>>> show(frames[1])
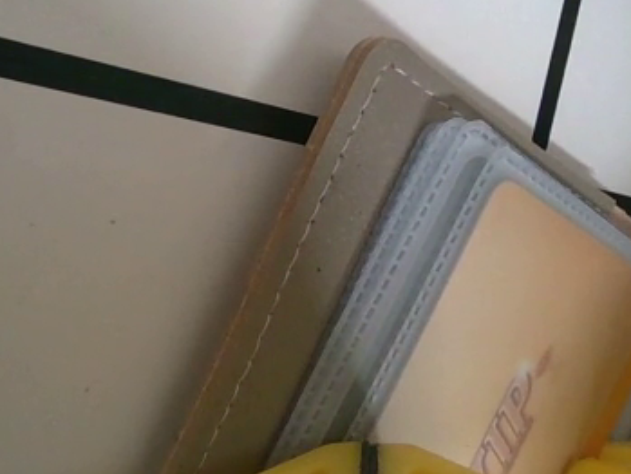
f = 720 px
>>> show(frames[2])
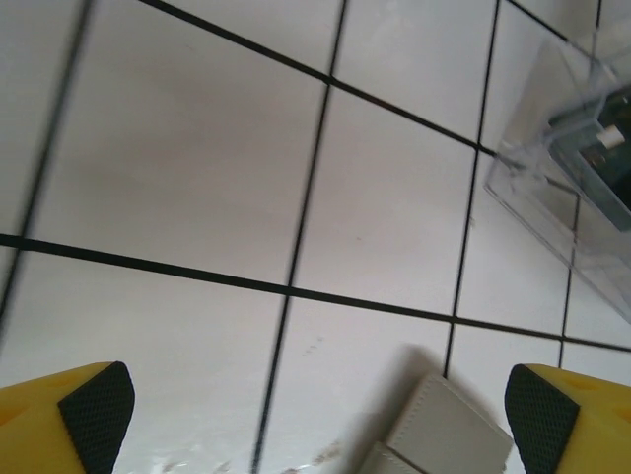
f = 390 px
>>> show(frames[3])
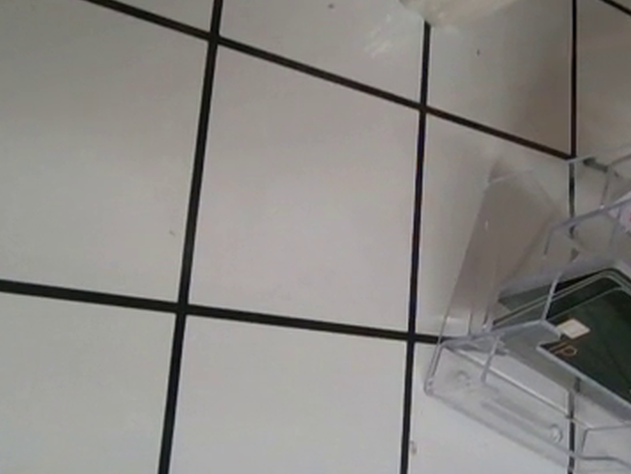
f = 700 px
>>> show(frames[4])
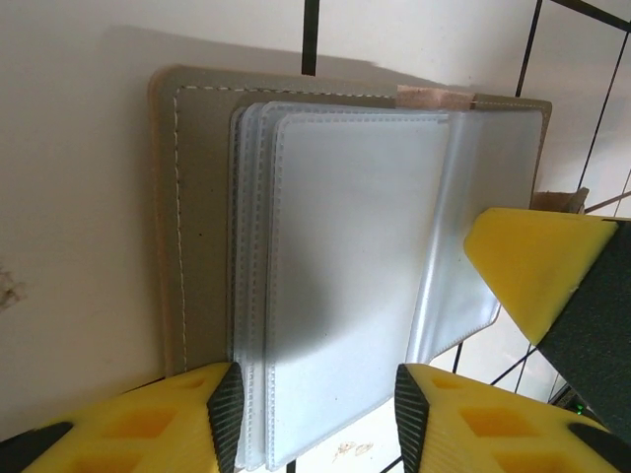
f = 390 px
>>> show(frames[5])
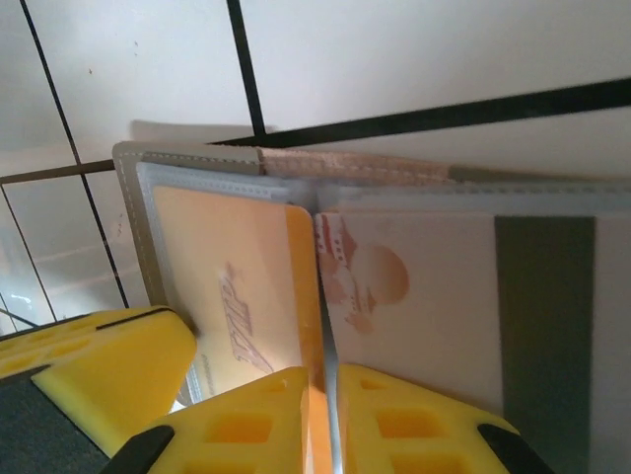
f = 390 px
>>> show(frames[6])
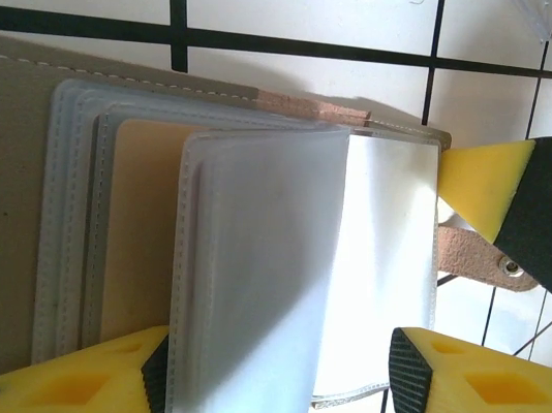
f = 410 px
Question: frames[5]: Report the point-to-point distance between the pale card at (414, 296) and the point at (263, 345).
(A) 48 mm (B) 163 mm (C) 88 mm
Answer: A

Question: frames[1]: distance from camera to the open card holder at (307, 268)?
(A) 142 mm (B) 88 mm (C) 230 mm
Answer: B

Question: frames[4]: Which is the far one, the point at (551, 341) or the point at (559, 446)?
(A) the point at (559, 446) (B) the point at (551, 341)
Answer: B

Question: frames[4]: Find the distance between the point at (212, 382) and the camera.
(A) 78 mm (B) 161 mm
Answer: A

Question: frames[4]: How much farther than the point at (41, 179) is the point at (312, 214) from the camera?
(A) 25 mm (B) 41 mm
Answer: A

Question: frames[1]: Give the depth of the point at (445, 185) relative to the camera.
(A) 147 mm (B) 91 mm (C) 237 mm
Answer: B

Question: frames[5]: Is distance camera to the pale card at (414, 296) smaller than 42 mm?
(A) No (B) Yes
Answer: A

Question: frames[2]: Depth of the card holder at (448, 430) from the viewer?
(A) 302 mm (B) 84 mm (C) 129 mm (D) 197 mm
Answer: D

